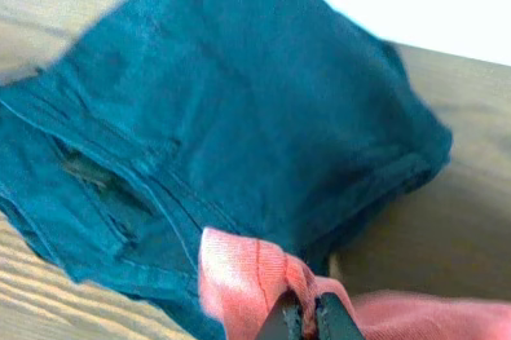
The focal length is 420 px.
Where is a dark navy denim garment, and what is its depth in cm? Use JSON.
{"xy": [224, 114], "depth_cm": 30.4}
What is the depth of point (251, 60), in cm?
32.6
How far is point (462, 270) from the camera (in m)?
0.356
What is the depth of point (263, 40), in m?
0.329
